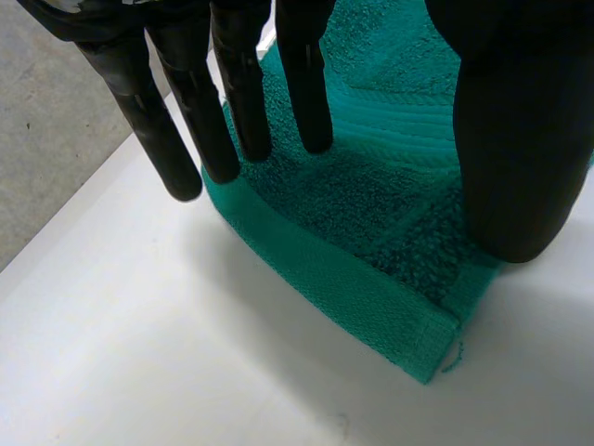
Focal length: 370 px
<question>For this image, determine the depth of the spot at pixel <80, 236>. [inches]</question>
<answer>Roughly 13.7 in</answer>
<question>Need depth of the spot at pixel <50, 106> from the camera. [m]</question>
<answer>Roughly 0.507 m</answer>
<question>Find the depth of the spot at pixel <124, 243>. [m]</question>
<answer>Roughly 0.266 m</answer>
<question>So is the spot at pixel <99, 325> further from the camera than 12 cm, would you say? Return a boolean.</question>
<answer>True</answer>
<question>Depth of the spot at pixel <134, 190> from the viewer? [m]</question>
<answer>Roughly 0.334 m</answer>
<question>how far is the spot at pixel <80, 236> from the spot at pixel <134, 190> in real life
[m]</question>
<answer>Roughly 0.074 m</answer>
